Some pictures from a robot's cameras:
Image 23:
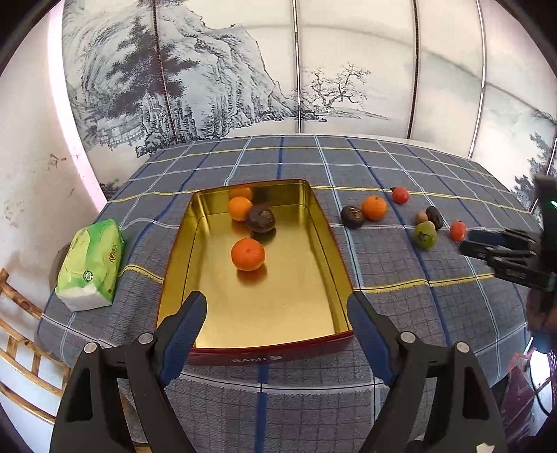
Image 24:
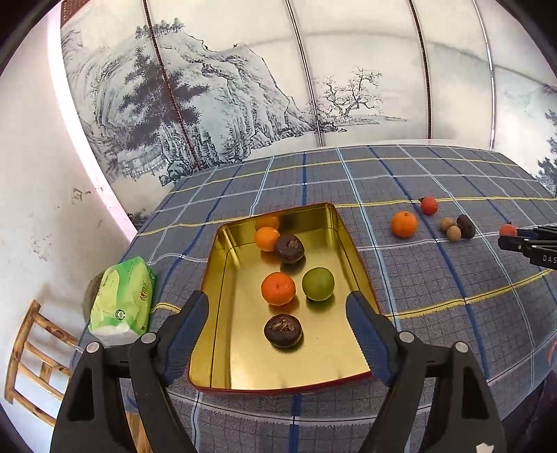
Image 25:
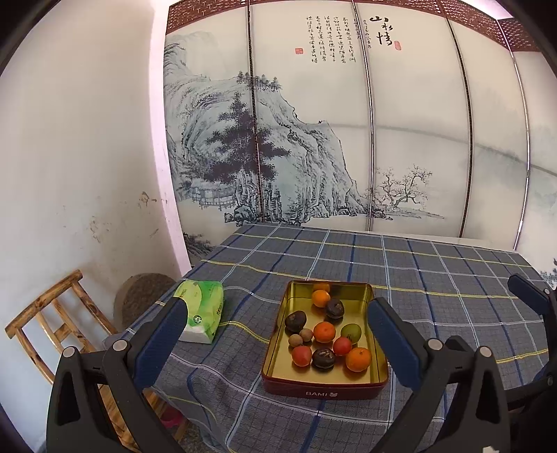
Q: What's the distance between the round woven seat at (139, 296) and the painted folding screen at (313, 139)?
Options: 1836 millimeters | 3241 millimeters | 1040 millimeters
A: 1040 millimeters
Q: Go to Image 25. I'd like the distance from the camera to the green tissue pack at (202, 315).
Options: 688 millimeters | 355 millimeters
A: 355 millimeters
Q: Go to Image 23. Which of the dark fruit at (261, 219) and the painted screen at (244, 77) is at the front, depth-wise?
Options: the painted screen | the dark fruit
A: the dark fruit
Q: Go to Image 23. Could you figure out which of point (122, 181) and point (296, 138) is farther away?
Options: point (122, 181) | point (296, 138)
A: point (122, 181)
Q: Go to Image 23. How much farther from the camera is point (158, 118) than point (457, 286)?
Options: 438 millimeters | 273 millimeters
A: 438 millimeters
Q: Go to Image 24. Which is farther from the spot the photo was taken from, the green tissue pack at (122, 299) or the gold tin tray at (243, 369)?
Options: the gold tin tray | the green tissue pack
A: the green tissue pack
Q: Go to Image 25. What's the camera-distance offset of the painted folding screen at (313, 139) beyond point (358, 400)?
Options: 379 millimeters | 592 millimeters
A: 592 millimeters
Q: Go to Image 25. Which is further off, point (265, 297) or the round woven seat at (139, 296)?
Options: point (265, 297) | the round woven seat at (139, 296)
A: the round woven seat at (139, 296)
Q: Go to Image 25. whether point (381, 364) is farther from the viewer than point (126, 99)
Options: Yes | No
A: No
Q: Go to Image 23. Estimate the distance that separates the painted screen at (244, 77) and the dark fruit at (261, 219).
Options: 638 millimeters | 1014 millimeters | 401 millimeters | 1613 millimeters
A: 638 millimeters
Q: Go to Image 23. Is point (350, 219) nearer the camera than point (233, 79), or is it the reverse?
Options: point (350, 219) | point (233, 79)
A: point (350, 219)
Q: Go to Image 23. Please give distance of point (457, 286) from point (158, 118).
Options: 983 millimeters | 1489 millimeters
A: 983 millimeters
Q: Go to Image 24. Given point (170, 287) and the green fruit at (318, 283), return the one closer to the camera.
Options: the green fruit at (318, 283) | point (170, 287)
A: the green fruit at (318, 283)
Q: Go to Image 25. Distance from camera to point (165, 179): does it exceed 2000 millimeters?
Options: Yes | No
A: No
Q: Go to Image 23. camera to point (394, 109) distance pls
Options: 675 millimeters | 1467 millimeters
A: 675 millimeters
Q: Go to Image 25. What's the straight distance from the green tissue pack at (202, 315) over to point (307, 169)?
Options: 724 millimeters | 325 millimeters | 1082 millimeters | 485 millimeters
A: 724 millimeters
